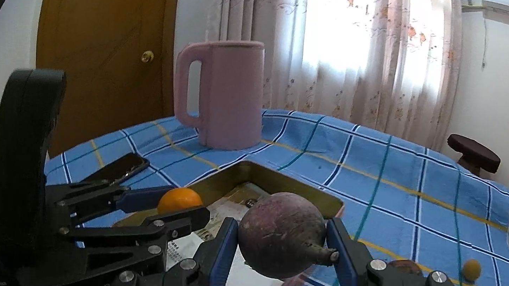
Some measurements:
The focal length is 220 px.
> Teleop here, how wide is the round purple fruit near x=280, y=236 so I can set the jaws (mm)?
49
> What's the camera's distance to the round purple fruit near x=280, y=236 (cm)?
9.9
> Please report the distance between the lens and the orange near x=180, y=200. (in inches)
5.9
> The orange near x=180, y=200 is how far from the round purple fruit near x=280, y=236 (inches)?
3.6
